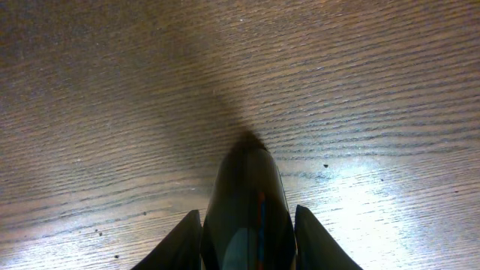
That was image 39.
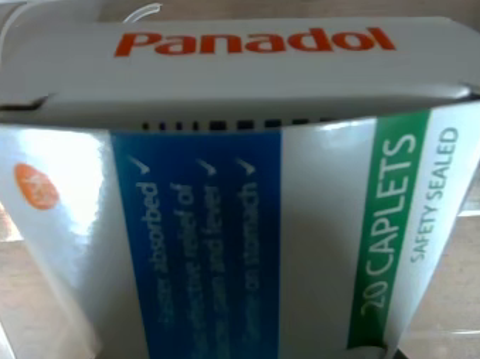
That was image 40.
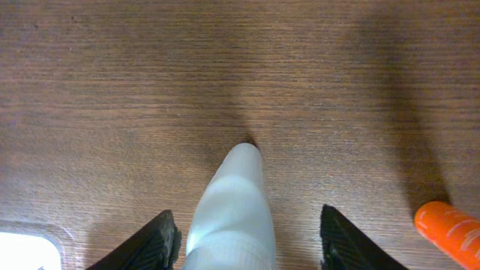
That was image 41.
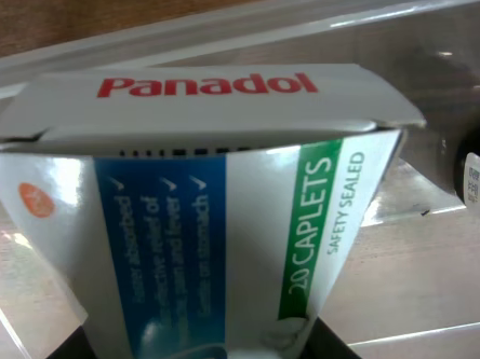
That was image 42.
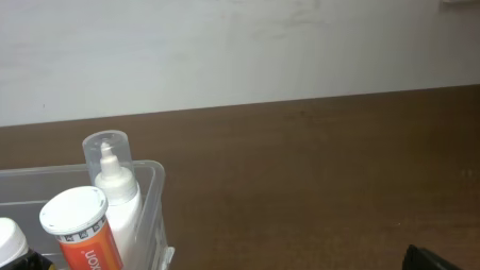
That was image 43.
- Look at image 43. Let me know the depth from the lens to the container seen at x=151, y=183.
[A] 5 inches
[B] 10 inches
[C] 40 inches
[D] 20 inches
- B
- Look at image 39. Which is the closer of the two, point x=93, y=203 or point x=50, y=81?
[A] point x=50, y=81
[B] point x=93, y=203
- A
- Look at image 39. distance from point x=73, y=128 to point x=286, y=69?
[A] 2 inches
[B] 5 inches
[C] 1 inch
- B
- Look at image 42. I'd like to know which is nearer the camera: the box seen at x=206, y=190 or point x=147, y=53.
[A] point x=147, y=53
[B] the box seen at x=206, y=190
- B
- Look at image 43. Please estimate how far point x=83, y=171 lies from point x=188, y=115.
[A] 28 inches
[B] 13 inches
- B
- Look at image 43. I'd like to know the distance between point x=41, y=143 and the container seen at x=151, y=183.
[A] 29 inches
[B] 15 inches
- B
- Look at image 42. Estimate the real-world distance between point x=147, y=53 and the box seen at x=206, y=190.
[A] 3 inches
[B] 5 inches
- B
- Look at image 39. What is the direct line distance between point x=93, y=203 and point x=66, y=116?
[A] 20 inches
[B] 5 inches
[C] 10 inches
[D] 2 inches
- D
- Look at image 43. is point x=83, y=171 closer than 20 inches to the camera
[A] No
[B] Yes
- B
